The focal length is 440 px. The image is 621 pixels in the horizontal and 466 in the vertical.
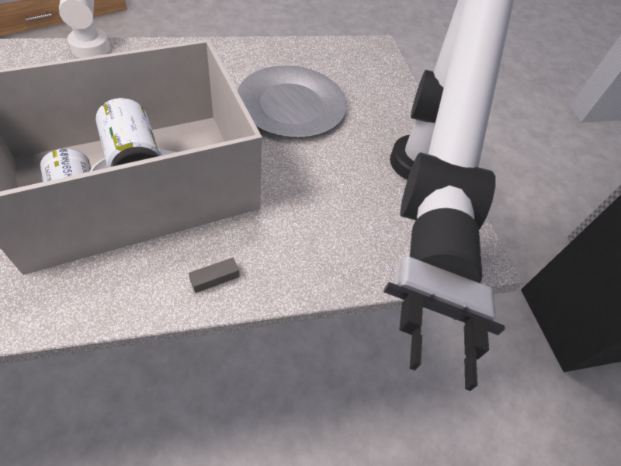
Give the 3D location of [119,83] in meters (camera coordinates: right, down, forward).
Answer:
(-0.330, -0.259, 0.760)

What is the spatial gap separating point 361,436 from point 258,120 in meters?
0.89

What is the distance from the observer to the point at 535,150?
2.00 m

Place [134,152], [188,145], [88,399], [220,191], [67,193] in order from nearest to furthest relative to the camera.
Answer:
[67,193]
[134,152]
[220,191]
[188,145]
[88,399]

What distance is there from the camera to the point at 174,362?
1278 millimetres

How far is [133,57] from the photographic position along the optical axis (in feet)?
2.41

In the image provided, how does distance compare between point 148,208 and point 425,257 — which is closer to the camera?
point 425,257

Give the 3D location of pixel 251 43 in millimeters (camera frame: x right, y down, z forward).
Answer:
(-143, -463, 1074)

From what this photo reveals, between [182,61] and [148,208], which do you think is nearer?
[148,208]

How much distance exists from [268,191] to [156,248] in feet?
0.73

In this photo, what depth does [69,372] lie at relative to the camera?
1230 mm

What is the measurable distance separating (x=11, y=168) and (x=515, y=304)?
4.867 ft

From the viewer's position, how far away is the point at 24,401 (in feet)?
3.86

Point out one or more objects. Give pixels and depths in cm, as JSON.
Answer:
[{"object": "block", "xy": [213, 275], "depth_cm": 67.2}, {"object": "plate", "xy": [293, 100], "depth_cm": 96.0}, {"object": "jar", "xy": [126, 133], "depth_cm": 65.4}]

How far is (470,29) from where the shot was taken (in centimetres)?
56.9

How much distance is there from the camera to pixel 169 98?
2.702 ft

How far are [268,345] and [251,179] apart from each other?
75.9 centimetres

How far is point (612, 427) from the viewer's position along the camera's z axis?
51.44 inches
